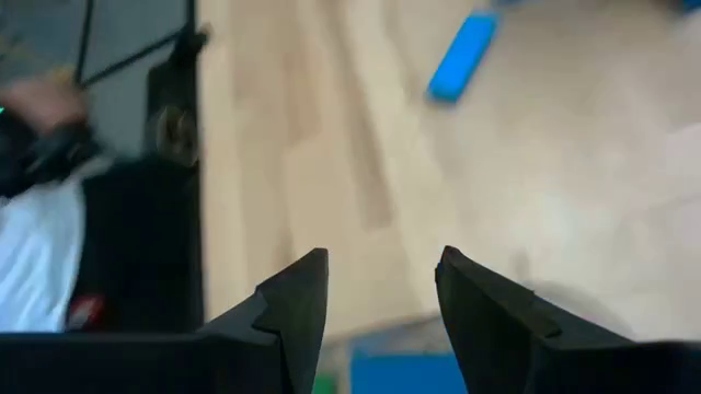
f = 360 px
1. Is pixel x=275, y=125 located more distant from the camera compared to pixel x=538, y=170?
yes
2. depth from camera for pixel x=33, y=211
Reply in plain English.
Roughly 0.612m from the viewpoint.
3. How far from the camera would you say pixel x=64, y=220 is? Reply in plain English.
Close to 0.619m.
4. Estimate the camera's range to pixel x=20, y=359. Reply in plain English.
0.034m from the camera.
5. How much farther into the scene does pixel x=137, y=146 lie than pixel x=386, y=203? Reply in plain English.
Roughly 1.525m farther from the camera.
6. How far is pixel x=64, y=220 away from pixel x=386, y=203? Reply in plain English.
Around 0.633m, point to point.
